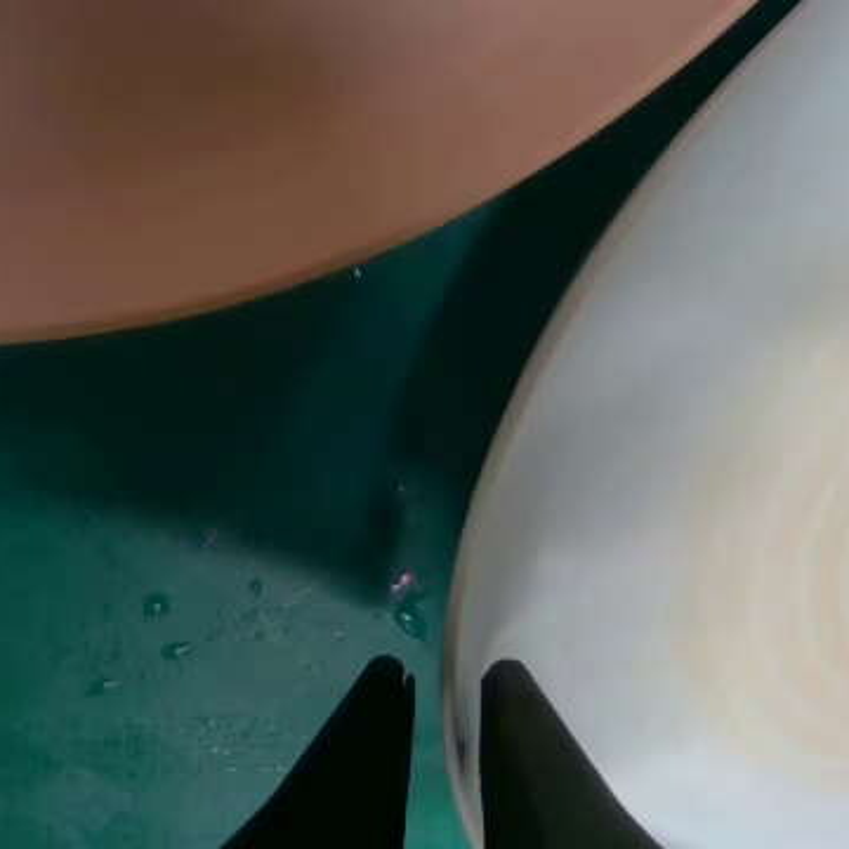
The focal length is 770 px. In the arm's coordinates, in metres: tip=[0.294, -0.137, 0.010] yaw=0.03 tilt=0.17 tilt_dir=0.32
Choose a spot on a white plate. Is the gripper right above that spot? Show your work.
White plate: at (833, 515)
Spot straight below the gripper: (423, 624)
Offset right in the image ~ 0.059 m
Offset up in the image ~ 0.014 m
Image right, in the arm's axes = (cos(yaw), sin(yaw)) = (cos(0.03), sin(0.03)) = (1.000, 0.030)
Image up, in the arm's axes = (-sin(yaw), cos(yaw)) = (-0.030, 1.000)
Move = offset right * image right + offset up * image up = 0.059 * (1.000, 0.030) + 0.014 * (-0.030, 1.000) = (0.059, 0.016) m
Goal = tip + move = (0.294, -0.137) + (0.059, 0.016) = (0.353, -0.121) m
Distance to move = sqrt(0.059**2 + 0.016**2) = 0.061 m
Lined up (within 0.02 m)? 0.061 >= 0.02, so no
